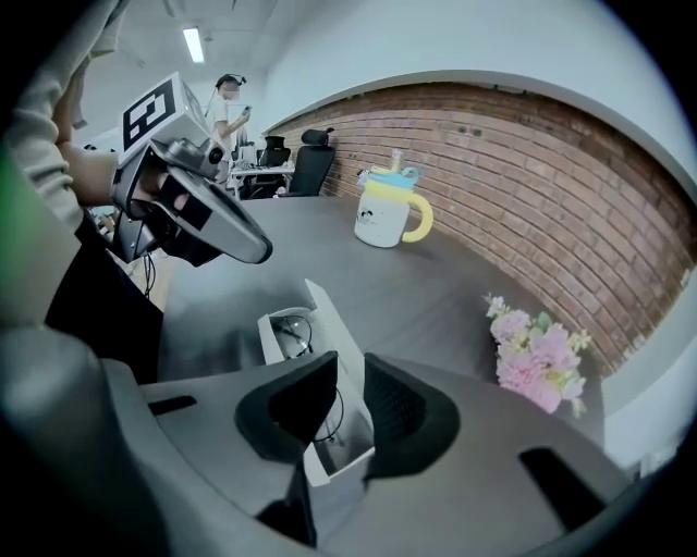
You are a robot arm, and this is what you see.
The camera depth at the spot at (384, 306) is 23.4 cm.
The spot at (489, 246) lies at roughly 55.1 cm from the camera.
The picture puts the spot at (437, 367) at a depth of 16.7 cm.
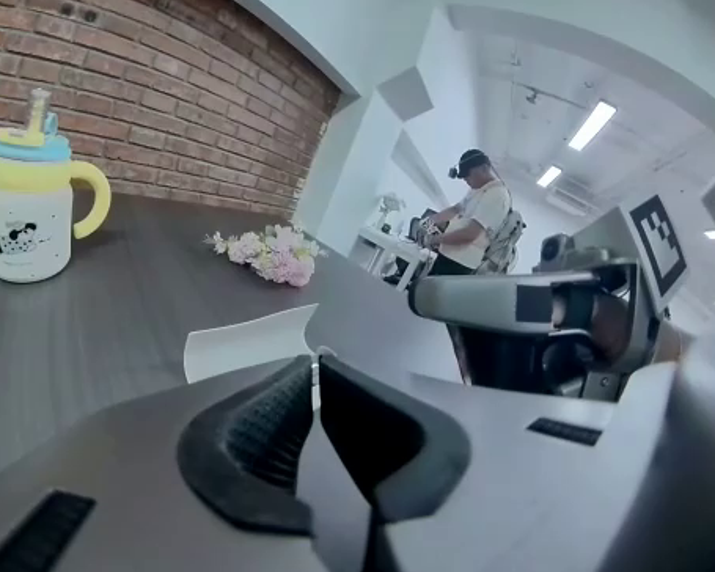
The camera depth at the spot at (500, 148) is 341.2 cm.
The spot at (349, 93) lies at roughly 90.5 cm from the camera.
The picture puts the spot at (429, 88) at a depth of 97.1 cm.
